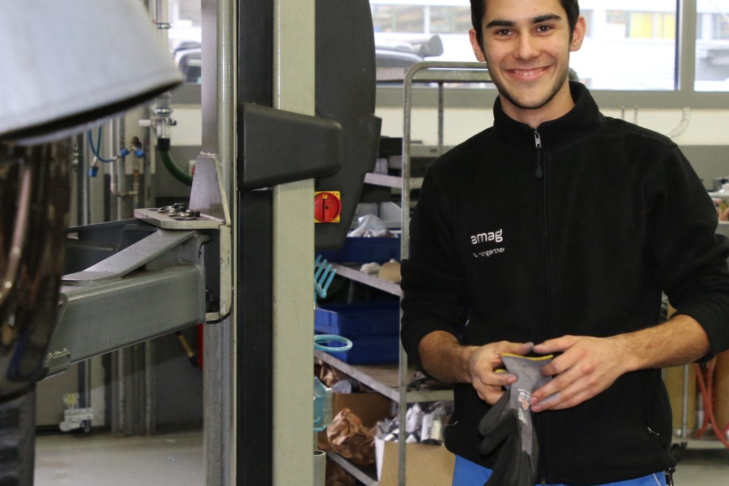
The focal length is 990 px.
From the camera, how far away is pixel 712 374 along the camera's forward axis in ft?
14.3

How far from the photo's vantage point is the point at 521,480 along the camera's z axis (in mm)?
1493

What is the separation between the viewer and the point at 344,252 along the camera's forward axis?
395 cm

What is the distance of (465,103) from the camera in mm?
5342

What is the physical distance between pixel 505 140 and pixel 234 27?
590mm

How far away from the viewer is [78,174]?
15.2 ft

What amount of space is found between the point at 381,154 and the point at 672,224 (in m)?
2.18

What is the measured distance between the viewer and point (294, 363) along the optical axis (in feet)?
4.39

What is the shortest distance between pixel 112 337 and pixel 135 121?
3922mm

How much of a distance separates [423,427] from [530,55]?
6.87ft

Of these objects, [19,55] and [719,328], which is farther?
[719,328]

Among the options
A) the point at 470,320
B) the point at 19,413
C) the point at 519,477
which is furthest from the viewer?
the point at 470,320

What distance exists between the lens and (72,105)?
1.87 feet

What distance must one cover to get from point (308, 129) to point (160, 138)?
3175 mm

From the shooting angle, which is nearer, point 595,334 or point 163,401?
point 595,334

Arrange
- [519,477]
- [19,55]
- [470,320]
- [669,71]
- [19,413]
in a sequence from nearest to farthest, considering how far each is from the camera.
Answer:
[19,55] → [19,413] → [519,477] → [470,320] → [669,71]

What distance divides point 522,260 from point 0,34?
3.88 feet

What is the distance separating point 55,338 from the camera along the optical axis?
908 millimetres

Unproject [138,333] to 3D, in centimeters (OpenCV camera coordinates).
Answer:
(-24, 9, 104)

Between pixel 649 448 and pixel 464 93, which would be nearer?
pixel 649 448

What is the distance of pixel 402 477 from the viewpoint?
337 cm

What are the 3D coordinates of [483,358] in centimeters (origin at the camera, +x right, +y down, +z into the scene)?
(19, 18, 155)

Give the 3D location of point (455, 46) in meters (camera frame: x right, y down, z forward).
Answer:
(0.51, -1.10, 5.50)
